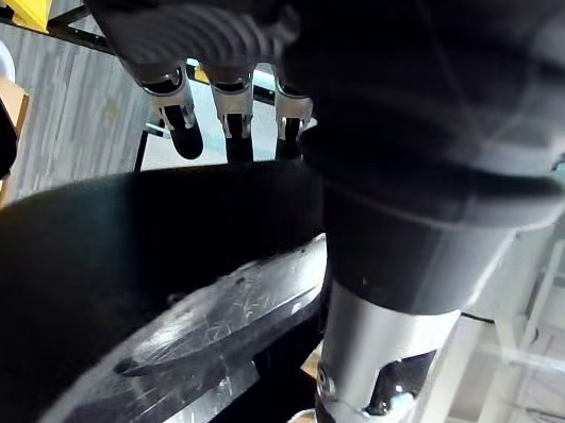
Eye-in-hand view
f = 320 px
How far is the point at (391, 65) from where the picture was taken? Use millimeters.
53 mm
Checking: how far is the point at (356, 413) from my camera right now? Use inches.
3.9 in
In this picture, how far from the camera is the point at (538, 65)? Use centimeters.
4.9 cm
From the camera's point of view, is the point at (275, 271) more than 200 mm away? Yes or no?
no
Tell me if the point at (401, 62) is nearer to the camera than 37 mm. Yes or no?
no
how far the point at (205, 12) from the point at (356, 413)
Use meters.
0.120 m
